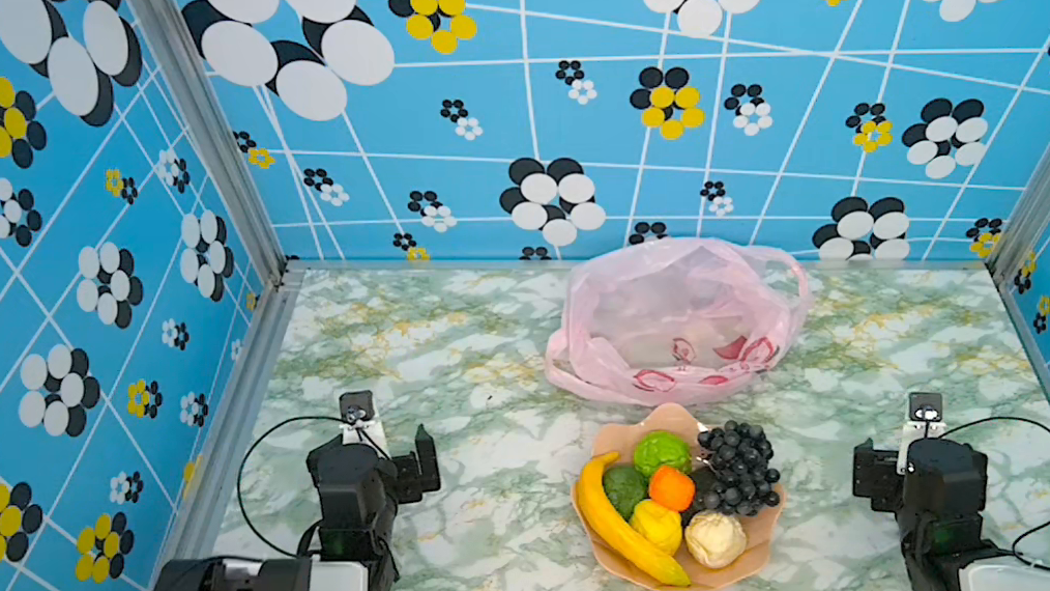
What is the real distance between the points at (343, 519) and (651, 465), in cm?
36.9
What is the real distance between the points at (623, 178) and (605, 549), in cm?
55.8
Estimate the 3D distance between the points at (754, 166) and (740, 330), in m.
0.242
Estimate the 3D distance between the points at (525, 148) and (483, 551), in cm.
56.0
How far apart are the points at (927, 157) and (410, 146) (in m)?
0.753
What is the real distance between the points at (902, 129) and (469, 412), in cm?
73.0
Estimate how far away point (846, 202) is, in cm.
118.4
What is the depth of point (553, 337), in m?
0.985
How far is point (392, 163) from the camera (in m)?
1.123
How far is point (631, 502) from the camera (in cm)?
89.7
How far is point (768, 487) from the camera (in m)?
0.885
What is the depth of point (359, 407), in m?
0.804
